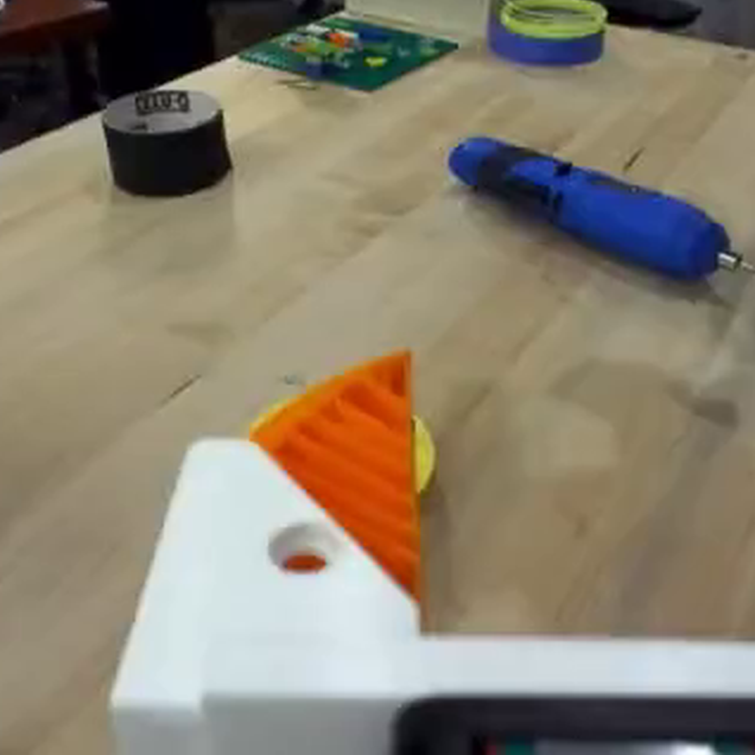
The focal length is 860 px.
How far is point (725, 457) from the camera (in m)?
0.413
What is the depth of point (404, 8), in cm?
96.5
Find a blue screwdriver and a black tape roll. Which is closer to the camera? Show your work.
Blue screwdriver: pixel (618, 217), depth: about 53.8 cm
Black tape roll: pixel (165, 124), depth: about 61.2 cm
Comparison: 53.8 < 61.2
Answer: blue screwdriver
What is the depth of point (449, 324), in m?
0.498
